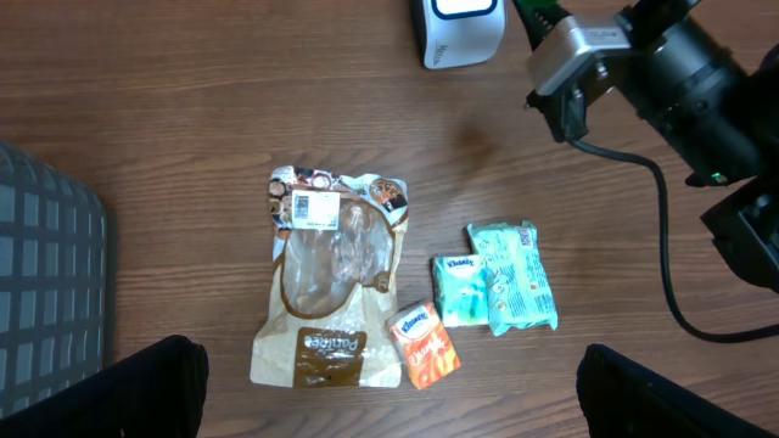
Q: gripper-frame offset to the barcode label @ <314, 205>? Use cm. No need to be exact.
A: 8cm to the left / 9cm down / 30cm forward
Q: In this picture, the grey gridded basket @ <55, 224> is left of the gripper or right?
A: left
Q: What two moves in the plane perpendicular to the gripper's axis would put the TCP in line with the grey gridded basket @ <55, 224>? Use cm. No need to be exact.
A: 27cm to the left / 7cm down
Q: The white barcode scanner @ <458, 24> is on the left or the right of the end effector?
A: right
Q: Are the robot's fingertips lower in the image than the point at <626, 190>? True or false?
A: true
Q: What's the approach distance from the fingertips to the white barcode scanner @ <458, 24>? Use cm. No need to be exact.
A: 40cm
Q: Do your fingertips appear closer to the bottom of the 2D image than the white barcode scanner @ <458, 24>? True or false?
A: true
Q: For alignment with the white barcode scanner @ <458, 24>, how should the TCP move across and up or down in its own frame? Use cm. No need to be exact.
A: 7cm to the right / 7cm up
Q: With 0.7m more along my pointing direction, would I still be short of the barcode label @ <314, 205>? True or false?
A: false
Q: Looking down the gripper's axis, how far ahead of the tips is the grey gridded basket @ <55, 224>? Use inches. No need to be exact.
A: 8in
